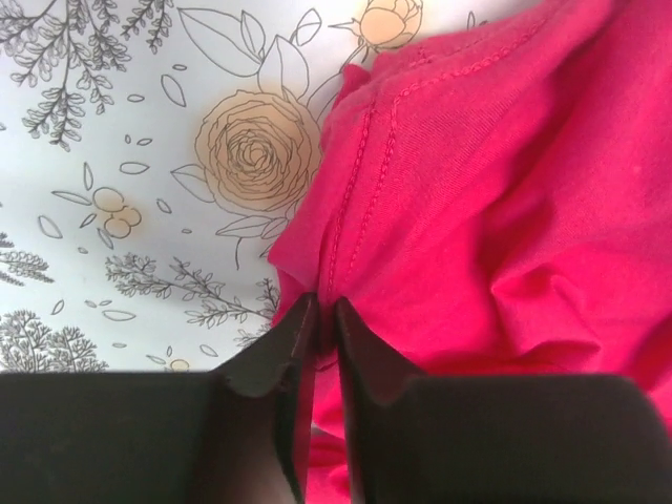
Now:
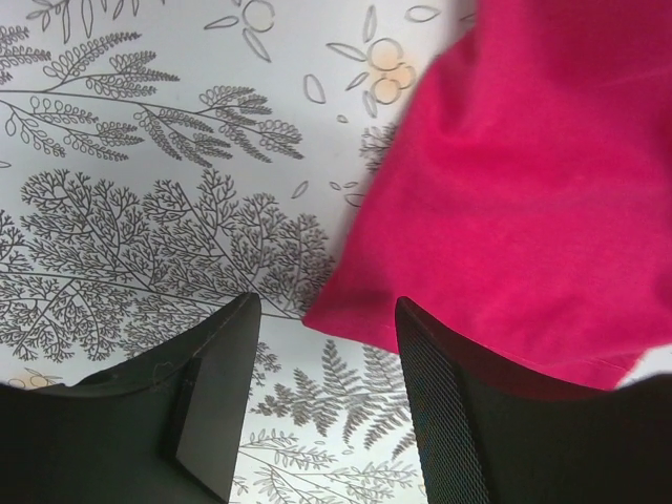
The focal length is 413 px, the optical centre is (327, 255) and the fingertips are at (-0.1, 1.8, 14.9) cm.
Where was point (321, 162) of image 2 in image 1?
[72, 285]
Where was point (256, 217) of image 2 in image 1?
[22, 330]
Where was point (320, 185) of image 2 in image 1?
[76, 303]
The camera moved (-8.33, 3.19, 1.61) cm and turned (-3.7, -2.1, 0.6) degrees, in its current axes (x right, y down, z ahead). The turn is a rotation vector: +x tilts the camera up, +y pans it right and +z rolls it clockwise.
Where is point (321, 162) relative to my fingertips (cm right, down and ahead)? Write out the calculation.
In image 1: (72, 285)
Lens distortion: small
With the camera's turn undone = (72, 285) rotated by (3.7, 2.1, -0.6) degrees = (93, 260)
Parallax in x = 93 - 321 = -228 px
Pixels from centre = 93 - 327 = -234 px
Depth = (focal length * move right - pixels from centre * move ahead) / parallax = (413 * (-8.33) - (-234) * 1.61) / (-228) = (-3440.29 - (-376.74)) / (-228) = -3063.55 / (-228) = 13.4 cm
Right of the camera = (x - centre x) * depth / focal length = (321 - 327) * 13.4 / 413 = -0.2 cm
Down from the camera = (y - centre y) * depth / focal length = (162 - 255) * 13.4 / 413 = -3.0 cm
Offset = (right, down, depth) - fingertips = (-0.2, -3.0, 13.4) - (-0.1, 1.8, 14.9) = (-0.1, -4.8, -1.5) cm
If I closed now, would that point be between the fingertips? no
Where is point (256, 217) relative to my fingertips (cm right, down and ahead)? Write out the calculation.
In image 1: (22, 330)
Lens distortion: small
With the camera's turn undone = (22, 330) rotated by (3.7, 2.1, -0.6) degrees = (48, 304)
Parallax in x = 48 - 256 = -208 px
Pixels from centre = 48 - 327 = -279 px
Depth = (focal length * move right - pixels from centre * move ahead) / parallax = (413 * (-8.33) - (-279) * 1.61) / (-208) = (-3440.29 - (-449.19)) / (-208) = -2991.1 / (-208) = 14.4 cm
Right of the camera = (x - centre x) * depth / focal length = (256 - 327) * 14.4 / 413 = -2.5 cm
Down from the camera = (y - centre y) * depth / focal length = (217 - 255) * 14.4 / 413 = -1.3 cm
Offset = (right, down, depth) - fingertips = (-2.5, -1.3, 14.4) - (-0.1, 1.8, 14.9) = (-2.4, -3.1, -0.5) cm
If I closed now, would that point be between the fingertips? no
